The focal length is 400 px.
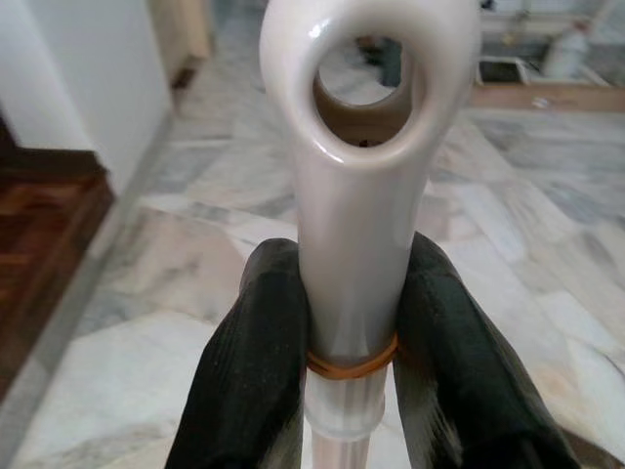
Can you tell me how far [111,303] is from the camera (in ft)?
3.126

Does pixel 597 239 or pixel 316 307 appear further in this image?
pixel 597 239

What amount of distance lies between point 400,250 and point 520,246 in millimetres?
1176

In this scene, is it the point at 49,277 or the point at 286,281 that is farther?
the point at 49,277

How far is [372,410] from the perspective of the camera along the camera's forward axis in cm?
10.2

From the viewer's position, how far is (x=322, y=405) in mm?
97

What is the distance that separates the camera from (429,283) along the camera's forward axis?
2.89 inches

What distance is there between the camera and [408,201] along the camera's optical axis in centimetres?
6.2

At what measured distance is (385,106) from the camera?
6.6cm

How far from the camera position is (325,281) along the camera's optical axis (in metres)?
0.070

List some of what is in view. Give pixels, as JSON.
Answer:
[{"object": "rubber band", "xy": [353, 371]}]

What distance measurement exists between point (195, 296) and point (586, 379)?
0.898 meters

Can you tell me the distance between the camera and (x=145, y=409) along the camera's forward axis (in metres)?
0.809

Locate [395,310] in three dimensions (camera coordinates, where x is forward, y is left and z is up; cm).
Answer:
(7.8, -1.6, -1.5)

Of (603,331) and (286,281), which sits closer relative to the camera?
(286,281)

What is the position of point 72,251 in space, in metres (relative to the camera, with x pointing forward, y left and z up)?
(0.893, 0.546, -0.035)

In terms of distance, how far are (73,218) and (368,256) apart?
3.323 ft

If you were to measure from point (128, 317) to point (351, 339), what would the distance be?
97.5 centimetres
